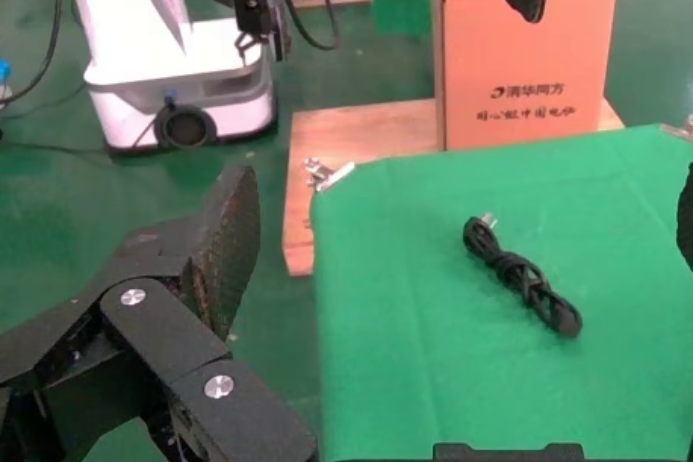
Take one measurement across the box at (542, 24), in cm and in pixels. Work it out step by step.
Actual size ≈ 44.0 cm
Edge pixels: (435, 24), (612, 24)
Size in pixels = 612 - 435 = 177 px
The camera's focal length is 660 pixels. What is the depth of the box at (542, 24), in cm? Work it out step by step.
Depth = focal length * actual size / size in pixels = 660 * 44.0 / 177 = 164.1 cm
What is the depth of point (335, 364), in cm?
69.9
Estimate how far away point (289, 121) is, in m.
2.555
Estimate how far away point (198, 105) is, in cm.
236.0
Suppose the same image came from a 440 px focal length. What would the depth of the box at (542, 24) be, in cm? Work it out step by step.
Depth = focal length * actual size / size in pixels = 440 * 44.0 / 177 = 109.4 cm
